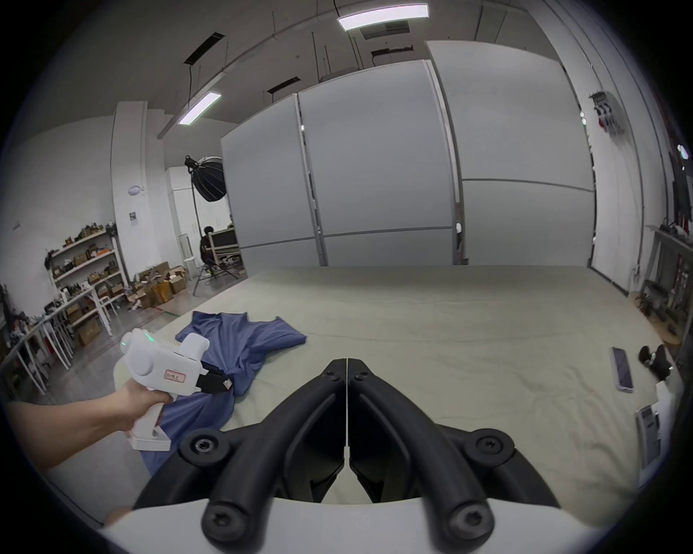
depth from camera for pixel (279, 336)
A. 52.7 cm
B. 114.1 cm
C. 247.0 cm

A. 52.7 cm

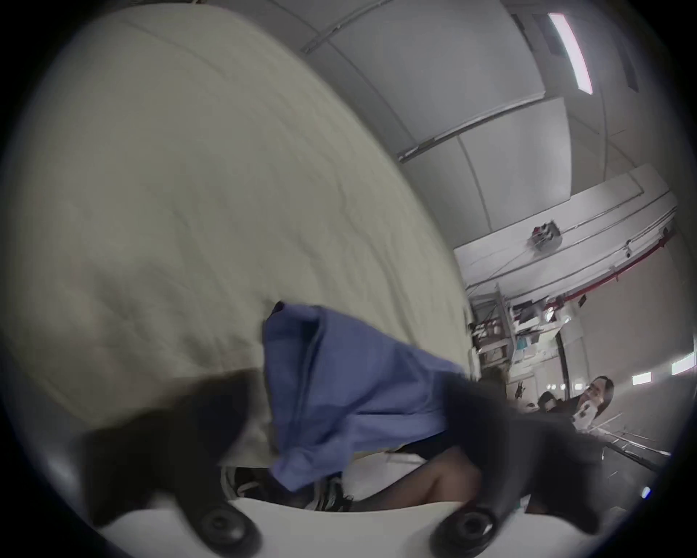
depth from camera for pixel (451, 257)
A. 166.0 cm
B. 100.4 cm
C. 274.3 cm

B. 100.4 cm

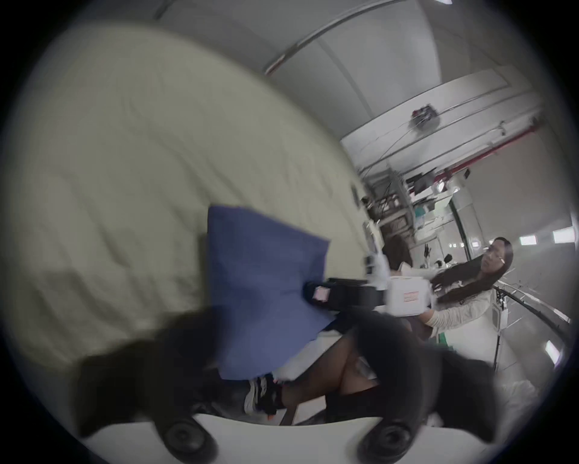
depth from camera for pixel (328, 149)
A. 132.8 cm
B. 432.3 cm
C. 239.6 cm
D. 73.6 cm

D. 73.6 cm

